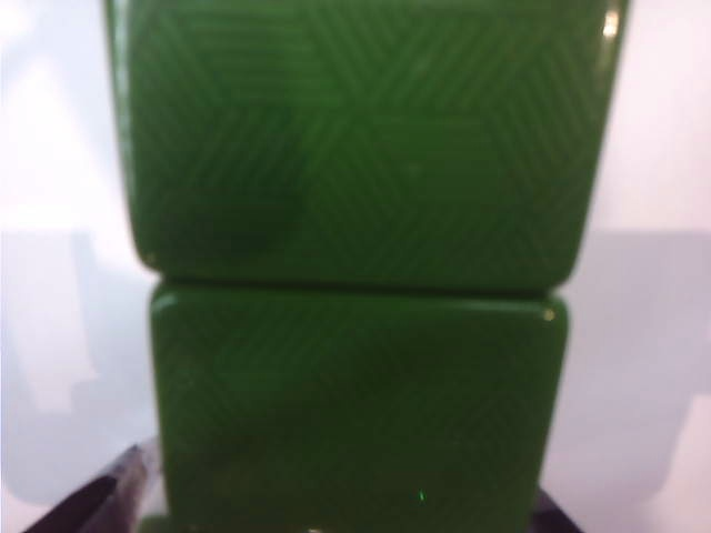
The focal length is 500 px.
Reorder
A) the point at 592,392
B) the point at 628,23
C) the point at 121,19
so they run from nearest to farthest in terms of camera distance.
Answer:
1. the point at 121,19
2. the point at 628,23
3. the point at 592,392

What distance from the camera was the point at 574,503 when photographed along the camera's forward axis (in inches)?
4.61

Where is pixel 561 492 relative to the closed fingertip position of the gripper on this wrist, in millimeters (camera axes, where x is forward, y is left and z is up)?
(21, -54, -14)

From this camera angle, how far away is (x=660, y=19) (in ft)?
0.272

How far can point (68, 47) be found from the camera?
0.084 meters

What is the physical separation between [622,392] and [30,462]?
0.130 meters

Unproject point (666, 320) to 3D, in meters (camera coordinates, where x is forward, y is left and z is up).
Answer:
(0.101, -0.060, -0.011)

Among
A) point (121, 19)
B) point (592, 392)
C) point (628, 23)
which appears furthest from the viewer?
point (592, 392)

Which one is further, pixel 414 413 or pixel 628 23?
pixel 628 23

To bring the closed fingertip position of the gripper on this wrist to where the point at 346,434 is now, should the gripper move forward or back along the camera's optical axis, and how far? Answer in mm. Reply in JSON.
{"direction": "back", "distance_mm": 37}

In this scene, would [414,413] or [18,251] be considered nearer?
[414,413]

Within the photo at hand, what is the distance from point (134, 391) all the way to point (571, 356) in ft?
0.299

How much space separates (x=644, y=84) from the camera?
86mm

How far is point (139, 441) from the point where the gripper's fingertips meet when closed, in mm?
43

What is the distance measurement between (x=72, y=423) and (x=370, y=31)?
10.6 centimetres

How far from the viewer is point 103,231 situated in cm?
9.5

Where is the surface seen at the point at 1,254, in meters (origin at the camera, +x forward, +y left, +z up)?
(0.096, 0.069, 0.002)

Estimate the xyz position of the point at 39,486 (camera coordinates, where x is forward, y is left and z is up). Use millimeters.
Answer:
(115, 74, -50)

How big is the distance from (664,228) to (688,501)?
6.8 cm

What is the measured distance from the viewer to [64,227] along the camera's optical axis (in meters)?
0.094

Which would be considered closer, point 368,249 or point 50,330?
point 368,249

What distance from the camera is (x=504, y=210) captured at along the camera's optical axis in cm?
4.8

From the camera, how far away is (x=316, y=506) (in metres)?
0.062

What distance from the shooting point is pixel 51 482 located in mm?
114

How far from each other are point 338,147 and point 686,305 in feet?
0.287

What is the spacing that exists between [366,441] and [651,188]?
0.233ft

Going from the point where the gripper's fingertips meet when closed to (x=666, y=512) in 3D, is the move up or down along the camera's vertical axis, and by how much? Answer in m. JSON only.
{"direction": "down", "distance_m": 0.020}
